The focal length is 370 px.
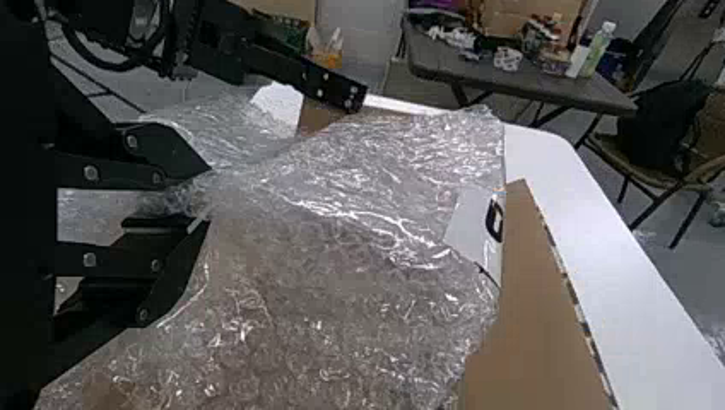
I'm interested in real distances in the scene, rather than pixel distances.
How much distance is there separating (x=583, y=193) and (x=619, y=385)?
13.08 inches

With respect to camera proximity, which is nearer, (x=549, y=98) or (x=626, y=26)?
(x=549, y=98)

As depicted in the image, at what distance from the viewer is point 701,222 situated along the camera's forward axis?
7.203ft

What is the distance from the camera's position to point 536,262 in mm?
229

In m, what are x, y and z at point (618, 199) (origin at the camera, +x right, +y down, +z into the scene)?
(1.466, -0.025, 2.163)

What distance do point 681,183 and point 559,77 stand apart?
67.3cm

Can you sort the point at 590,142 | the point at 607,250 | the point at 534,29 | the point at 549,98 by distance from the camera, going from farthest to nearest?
the point at 590,142 → the point at 534,29 → the point at 549,98 → the point at 607,250

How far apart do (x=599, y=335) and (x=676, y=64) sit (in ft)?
14.801

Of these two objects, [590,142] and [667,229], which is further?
[667,229]

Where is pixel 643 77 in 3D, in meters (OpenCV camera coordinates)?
(2.787, -1.274, 3.725)

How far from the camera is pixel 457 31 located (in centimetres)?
141.2

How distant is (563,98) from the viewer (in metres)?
1.159

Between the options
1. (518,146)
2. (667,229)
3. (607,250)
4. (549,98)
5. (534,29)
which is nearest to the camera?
(607,250)

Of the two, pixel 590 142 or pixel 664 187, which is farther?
pixel 590 142

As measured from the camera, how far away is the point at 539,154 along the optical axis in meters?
0.661

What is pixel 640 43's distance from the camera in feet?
12.089

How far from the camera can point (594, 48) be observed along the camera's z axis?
1297mm

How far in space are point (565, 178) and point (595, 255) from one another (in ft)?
0.582

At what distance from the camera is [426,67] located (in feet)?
3.749

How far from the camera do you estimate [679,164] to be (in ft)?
5.376

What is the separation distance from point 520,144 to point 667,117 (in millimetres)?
1345

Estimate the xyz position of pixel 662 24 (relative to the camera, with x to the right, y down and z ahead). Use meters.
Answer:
(2.778, -1.691, 3.482)

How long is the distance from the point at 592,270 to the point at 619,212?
1.996 m
